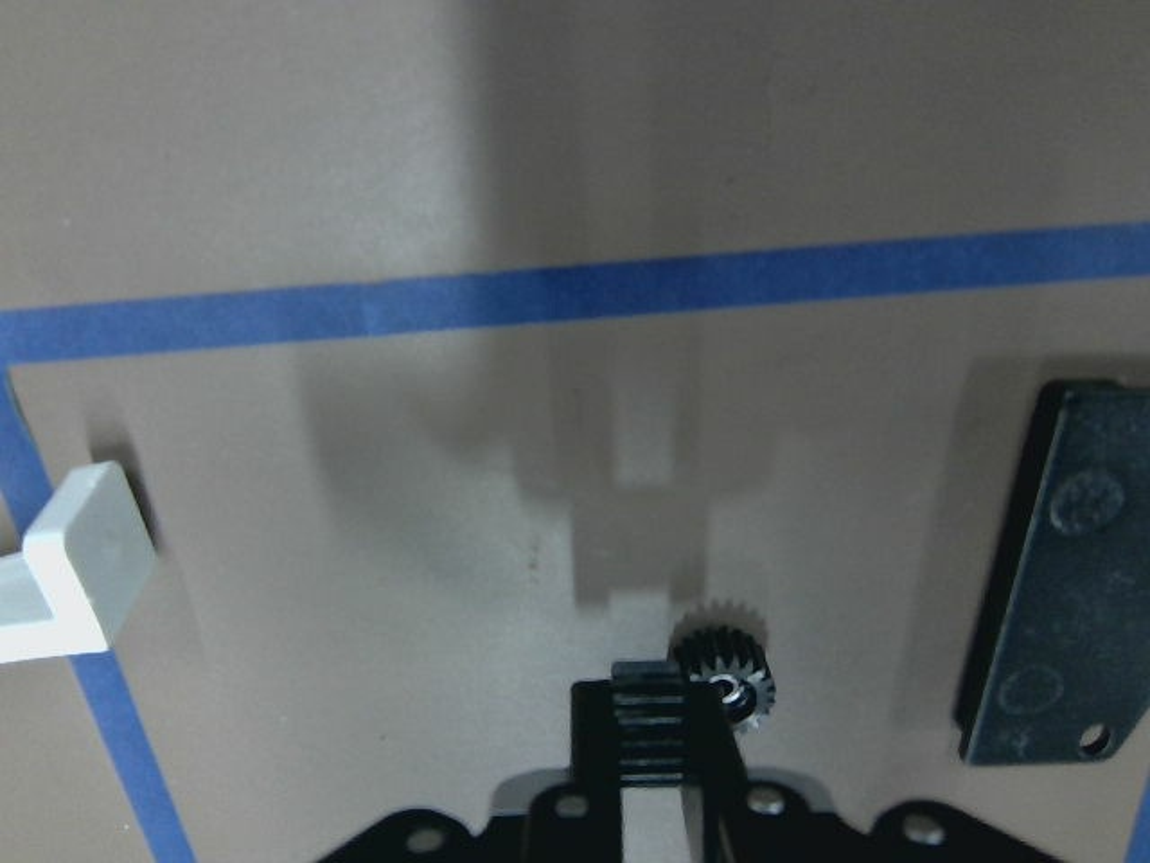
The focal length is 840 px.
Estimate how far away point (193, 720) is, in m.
0.189
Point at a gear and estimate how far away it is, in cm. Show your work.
Position in the image: (725, 657)
Opposite edges: (694, 631), (769, 709)
Size in pixels = √((769 − 694)² + (709 − 631)²) = 108 px
Real size ≈ 2.3 cm
Distance = focal length × real size ÷ size in pixels = 840 × 2.3 ÷ 108 = 17.9 cm
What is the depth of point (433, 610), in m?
0.180
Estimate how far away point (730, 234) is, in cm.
14.9
